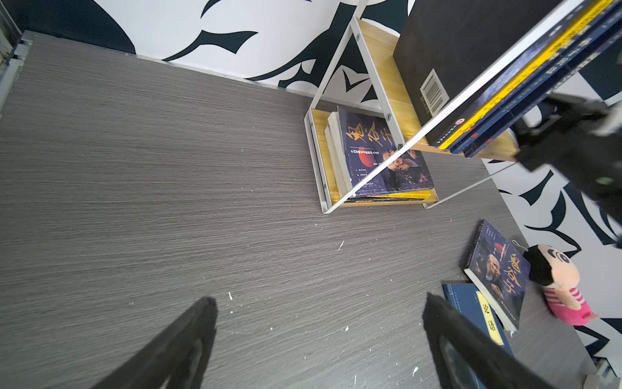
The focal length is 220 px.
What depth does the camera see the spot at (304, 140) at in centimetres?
Looks like 45.6 centimeters.
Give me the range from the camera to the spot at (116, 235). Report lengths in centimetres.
Approximately 26.0 centimeters.
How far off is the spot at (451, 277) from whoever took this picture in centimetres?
Close to 46.5 centimeters.
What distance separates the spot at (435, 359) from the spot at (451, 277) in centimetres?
About 46.1 centimeters, straight-line.
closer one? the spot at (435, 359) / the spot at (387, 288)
Pretty sure it's the spot at (435, 359).
